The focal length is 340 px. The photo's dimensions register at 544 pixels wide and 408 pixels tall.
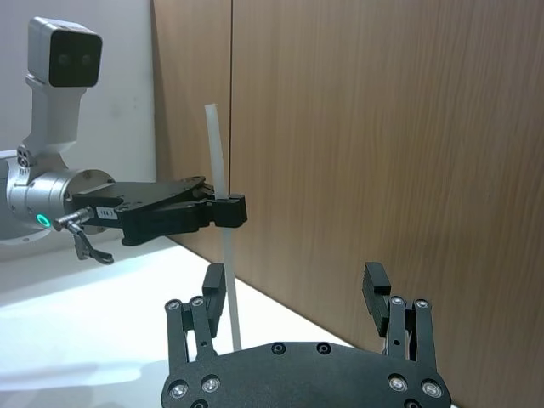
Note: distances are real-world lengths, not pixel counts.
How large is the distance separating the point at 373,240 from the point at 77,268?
659mm

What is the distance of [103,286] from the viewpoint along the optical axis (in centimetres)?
68.1

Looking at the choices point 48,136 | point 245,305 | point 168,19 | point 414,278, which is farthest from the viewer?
point 168,19

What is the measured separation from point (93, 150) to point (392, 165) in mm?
750

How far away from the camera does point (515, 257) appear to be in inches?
13.82

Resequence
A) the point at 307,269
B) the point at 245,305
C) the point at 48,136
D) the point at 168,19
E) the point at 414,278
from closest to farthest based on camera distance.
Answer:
the point at 48,136 < the point at 414,278 < the point at 307,269 < the point at 245,305 < the point at 168,19

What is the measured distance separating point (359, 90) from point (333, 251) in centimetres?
24.4

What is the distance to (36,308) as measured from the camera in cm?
59.7

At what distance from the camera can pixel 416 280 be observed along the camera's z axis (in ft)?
1.430

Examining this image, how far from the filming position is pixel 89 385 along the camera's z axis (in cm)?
43.2

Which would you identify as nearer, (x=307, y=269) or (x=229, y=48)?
(x=307, y=269)

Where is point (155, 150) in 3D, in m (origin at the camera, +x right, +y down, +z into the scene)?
(-0.340, -0.155, 0.957)

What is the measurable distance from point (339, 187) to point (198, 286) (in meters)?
0.377

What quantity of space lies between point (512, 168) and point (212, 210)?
31.5 centimetres

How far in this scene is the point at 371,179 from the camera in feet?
1.529

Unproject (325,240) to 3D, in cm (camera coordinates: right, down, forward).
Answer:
(8.3, 6.0, 54.0)

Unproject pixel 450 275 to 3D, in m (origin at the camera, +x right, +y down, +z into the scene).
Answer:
(0.214, 0.087, 0.403)

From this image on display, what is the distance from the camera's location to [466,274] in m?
0.390

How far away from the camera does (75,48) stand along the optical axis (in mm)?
236

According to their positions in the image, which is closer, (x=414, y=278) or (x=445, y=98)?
(x=445, y=98)

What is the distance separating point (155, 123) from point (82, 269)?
0.429 m

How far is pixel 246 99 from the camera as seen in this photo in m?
0.636

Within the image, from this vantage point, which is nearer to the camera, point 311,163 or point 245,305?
point 311,163
